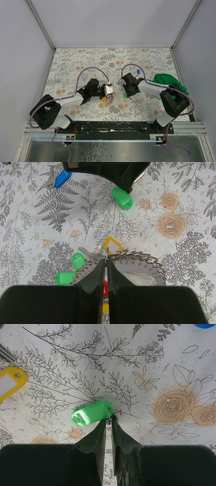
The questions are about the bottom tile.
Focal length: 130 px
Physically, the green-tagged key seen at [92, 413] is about 49mm in length.
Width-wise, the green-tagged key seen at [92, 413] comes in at 21mm.
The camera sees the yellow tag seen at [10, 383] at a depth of 123mm.
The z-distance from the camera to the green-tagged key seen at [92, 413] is 144mm.
